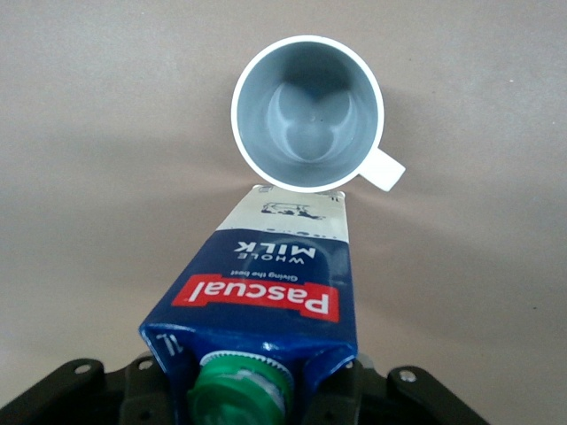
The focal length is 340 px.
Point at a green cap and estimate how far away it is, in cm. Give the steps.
Pixel: (239, 390)
Endpoints: (190, 389), (291, 389)
Span in pixels = 291 - 190 = 101 px
True span ≈ 3.0 cm
Distance = focal length · true span / span in pixels = 340 · 3.0 / 101 = 10.1 cm
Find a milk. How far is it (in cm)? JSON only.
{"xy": [266, 292], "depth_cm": 12.0}
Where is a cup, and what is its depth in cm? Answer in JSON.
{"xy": [306, 113], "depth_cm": 27.5}
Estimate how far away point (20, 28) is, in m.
0.28
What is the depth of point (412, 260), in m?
0.30
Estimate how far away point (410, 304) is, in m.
0.31
